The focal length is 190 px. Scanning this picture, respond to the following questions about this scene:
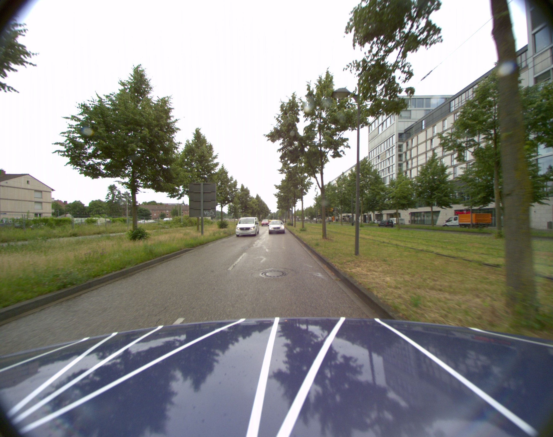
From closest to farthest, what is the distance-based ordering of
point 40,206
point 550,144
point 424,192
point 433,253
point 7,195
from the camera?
point 433,253 → point 550,144 → point 424,192 → point 7,195 → point 40,206

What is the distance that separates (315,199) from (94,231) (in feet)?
174

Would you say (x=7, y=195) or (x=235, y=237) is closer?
(x=235, y=237)

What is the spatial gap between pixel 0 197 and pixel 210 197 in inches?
2296

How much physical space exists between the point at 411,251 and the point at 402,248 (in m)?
0.63

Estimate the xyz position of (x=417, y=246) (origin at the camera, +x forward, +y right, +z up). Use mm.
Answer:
(9724, 7012, -1284)

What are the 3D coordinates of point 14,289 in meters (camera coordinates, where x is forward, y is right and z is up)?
(4.05, -5.48, -1.44)

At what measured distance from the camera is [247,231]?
708 inches

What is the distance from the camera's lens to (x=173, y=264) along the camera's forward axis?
7.61 m

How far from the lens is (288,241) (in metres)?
14.0

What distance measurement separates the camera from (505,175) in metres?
2.41

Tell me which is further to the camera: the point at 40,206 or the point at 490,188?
the point at 40,206

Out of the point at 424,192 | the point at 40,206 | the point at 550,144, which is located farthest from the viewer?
the point at 40,206

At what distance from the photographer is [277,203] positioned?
53.8 meters

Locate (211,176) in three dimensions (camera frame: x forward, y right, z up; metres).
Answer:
(22.34, -7.55, 5.02)

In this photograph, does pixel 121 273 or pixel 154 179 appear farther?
pixel 154 179

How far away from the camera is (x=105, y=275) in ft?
17.8

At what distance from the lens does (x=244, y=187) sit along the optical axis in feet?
171

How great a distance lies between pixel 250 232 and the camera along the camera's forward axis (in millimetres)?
18016

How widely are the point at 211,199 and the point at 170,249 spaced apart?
8.84 metres

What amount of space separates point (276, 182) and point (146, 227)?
20088 mm

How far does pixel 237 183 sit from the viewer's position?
103 feet

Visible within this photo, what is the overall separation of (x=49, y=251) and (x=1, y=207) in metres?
57.7
